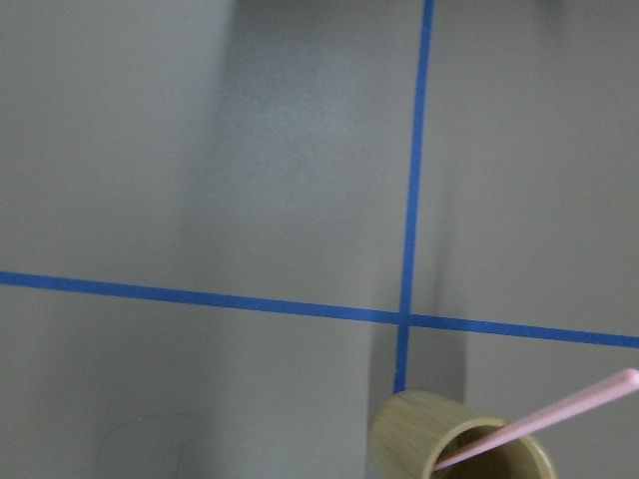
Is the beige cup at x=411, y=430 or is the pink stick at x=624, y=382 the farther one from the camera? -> the beige cup
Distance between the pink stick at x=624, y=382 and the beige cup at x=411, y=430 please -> ~13.3 cm
